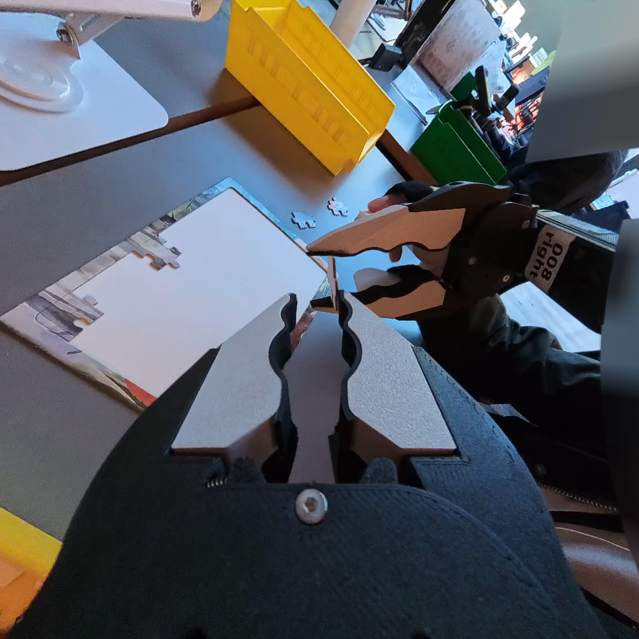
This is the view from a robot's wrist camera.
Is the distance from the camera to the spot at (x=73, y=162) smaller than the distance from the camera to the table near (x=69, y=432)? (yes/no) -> No.
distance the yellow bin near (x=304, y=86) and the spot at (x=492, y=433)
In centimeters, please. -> 55.9 centimeters.
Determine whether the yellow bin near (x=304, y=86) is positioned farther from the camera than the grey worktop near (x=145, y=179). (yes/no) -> Yes.
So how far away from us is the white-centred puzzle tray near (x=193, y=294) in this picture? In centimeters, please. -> 29.6 centimeters.
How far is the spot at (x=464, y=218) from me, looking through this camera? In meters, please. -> 0.173 meters.
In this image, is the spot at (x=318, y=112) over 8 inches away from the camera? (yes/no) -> Yes.
